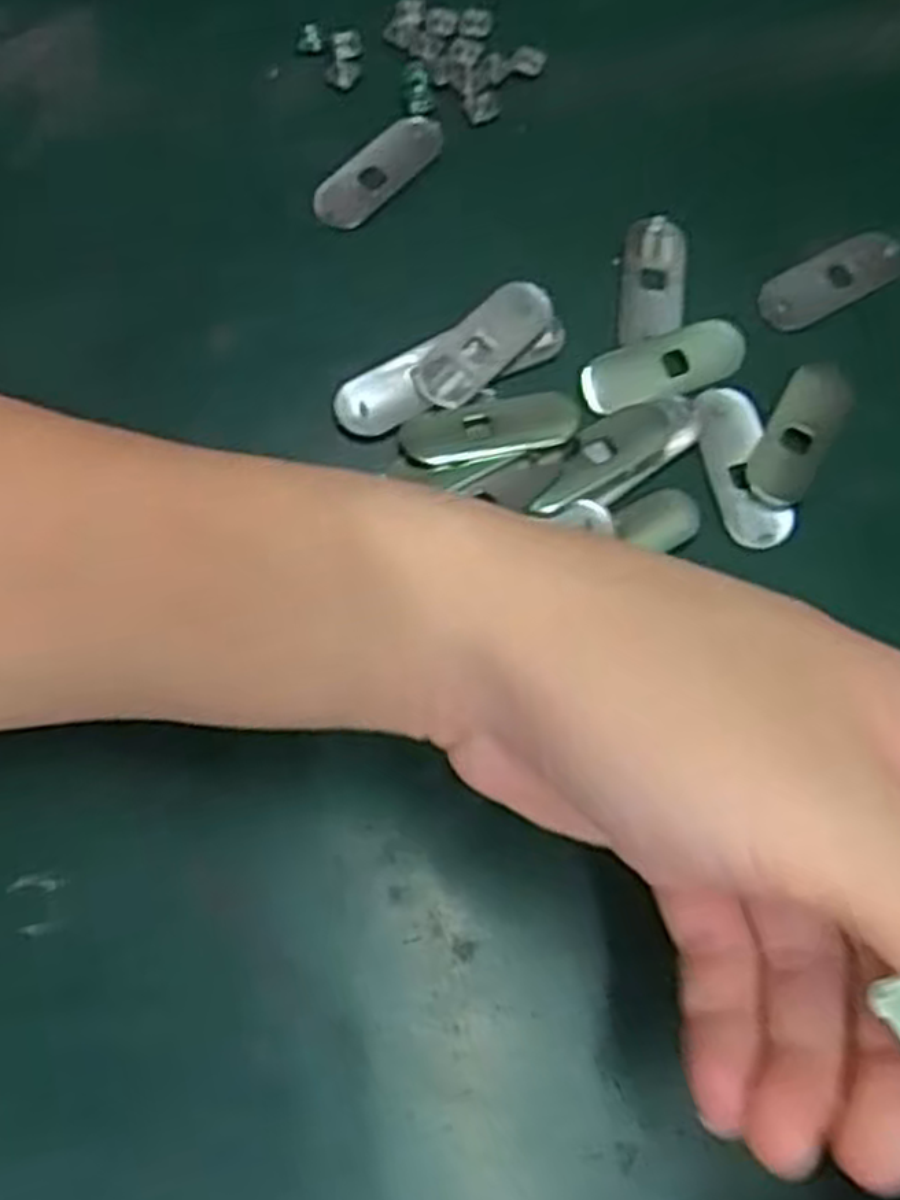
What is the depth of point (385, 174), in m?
0.338
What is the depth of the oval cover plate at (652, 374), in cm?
32.0
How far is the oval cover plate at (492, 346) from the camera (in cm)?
32.0
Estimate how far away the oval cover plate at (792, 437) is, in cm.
31.3
